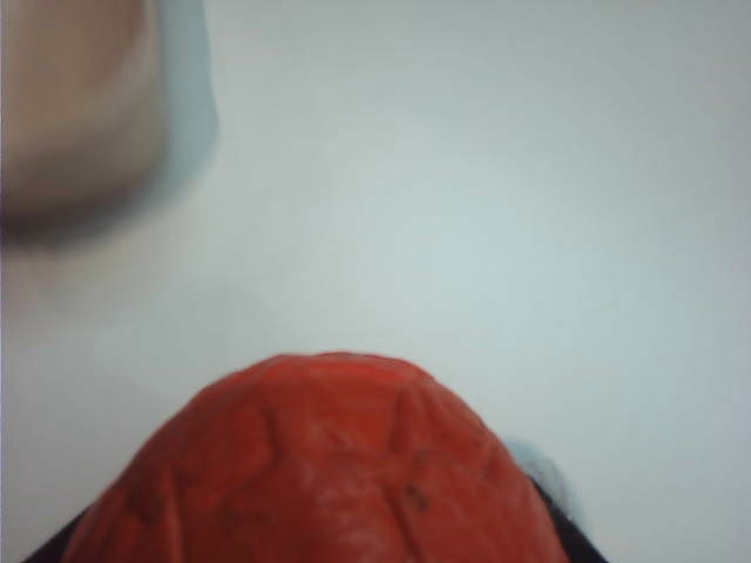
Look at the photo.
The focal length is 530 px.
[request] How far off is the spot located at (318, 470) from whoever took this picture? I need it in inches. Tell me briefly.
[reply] It's roughly 2.9 inches from the lens.
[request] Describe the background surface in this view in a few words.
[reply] a plain, whitish surface
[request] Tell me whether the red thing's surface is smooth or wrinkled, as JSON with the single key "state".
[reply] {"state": "wrinkled"}
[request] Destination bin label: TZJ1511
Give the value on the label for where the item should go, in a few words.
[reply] TZJ1511
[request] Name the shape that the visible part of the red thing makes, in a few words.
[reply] a rounded dome
